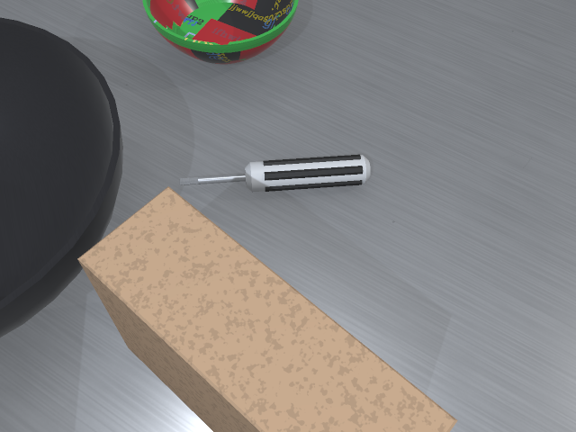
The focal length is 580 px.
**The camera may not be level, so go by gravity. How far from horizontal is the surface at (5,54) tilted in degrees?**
71

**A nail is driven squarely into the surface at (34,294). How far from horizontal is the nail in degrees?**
7

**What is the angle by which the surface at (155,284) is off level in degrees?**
0

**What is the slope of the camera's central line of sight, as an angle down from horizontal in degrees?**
57

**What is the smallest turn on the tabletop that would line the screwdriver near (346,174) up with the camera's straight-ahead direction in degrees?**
81

